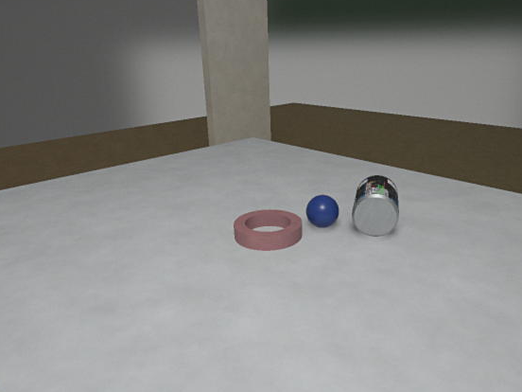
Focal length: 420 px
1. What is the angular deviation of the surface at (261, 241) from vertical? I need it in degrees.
1°
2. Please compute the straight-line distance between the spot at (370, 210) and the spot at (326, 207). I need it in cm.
7.1cm
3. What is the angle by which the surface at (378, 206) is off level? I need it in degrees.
90°
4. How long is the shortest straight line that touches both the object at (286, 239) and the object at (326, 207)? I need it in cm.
1.4cm
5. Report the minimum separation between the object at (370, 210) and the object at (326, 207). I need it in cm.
2.3cm
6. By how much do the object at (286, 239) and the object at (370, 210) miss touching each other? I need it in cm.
8.1cm
